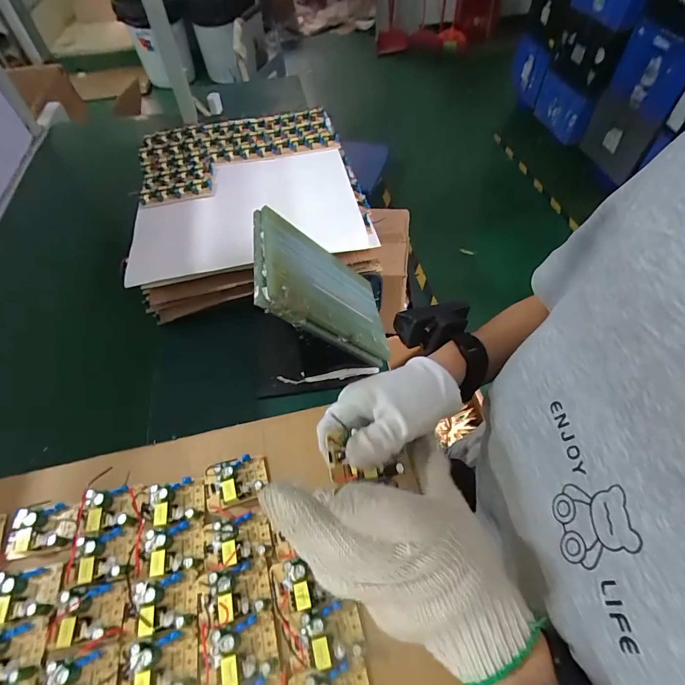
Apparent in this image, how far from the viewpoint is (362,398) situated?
0.874ft

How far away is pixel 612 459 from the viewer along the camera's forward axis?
0.211 meters

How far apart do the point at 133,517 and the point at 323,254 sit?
44.6 cm

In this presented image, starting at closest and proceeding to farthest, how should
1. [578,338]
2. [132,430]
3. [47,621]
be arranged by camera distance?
[578,338]
[47,621]
[132,430]

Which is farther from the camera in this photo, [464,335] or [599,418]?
[464,335]

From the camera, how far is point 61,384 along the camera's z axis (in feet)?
2.169

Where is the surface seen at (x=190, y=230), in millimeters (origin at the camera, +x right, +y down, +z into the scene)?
(-321, -236, 807)

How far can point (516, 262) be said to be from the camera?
228.2 centimetres

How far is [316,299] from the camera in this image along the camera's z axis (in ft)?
1.724

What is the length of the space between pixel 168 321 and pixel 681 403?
68.1cm

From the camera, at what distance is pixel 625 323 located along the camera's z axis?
210mm

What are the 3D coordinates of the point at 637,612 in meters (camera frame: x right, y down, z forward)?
(0.138, 0.126, 0.180)

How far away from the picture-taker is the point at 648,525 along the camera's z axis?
0.186 m

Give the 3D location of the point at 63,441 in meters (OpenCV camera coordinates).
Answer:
(-0.491, 0.174, 0.675)

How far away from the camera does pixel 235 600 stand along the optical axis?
275 millimetres

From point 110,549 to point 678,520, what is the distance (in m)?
0.367

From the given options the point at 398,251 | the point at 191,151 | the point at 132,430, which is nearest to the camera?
the point at 132,430

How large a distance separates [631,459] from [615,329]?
0.070 meters

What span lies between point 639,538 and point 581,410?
6.9cm

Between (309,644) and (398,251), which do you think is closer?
(309,644)

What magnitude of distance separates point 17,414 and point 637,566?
825mm

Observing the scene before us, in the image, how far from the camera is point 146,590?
0.905 feet

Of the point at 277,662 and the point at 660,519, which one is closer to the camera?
the point at 660,519
